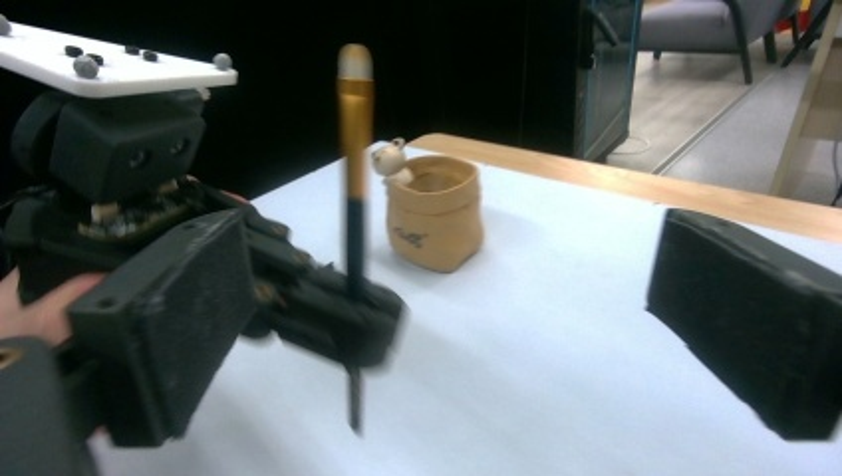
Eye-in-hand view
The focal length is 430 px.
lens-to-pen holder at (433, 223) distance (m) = 0.337
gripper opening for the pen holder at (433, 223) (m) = 0.075
